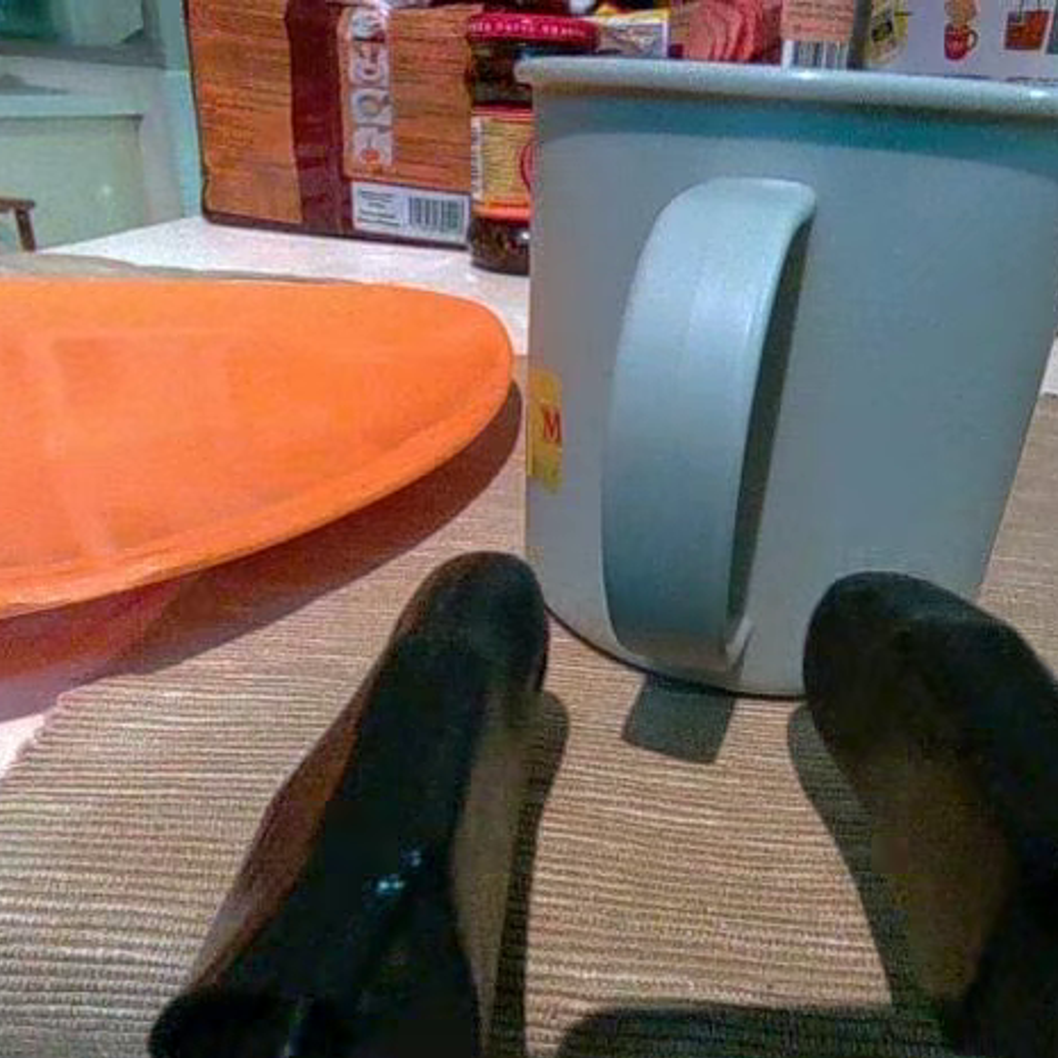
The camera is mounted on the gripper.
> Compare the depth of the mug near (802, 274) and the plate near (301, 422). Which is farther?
The plate.
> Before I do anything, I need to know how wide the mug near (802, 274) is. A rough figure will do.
7cm.
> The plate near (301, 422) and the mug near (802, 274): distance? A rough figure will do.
14cm.
